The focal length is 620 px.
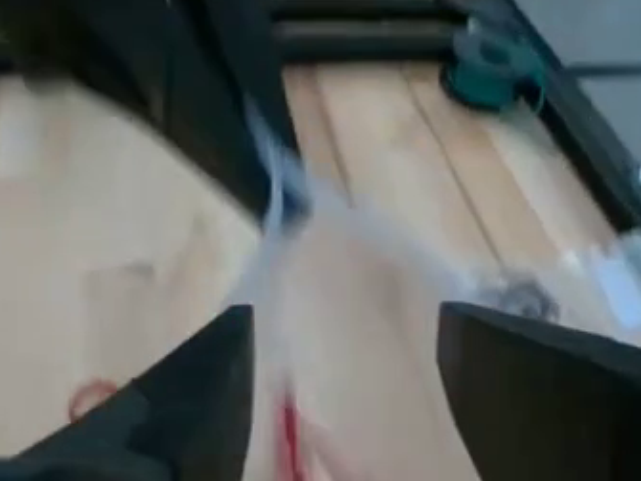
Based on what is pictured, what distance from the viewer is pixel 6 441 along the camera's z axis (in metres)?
0.281

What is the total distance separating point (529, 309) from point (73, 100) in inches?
12.97

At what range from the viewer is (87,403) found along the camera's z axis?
0.300m

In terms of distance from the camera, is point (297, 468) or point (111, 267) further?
point (111, 267)

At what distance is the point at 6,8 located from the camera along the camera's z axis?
0.120m

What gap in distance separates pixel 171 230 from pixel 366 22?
268mm

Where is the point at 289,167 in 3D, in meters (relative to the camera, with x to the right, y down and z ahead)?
(-0.007, -0.015, 0.128)

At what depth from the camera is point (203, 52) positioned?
5.09 inches

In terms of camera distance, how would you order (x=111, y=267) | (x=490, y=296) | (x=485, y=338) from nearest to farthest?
(x=485, y=338) → (x=111, y=267) → (x=490, y=296)

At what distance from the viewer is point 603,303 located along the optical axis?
39.4cm

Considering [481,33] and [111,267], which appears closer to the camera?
[111,267]

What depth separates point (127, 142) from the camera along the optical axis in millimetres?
404

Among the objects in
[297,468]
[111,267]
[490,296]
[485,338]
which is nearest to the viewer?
[485,338]

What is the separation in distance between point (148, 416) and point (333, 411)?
26.7 centimetres

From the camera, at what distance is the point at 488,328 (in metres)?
0.089

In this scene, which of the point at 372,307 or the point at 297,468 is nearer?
the point at 297,468

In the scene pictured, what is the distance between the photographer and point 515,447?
3.31 inches

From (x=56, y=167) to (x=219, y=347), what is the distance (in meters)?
0.338

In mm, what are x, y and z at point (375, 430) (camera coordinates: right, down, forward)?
(28, 97, 321)

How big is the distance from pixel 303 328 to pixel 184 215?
103 millimetres

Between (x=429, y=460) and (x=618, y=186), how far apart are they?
249 millimetres

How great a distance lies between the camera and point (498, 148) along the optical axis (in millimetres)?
474

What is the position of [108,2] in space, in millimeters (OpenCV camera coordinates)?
(-42, -47, 118)
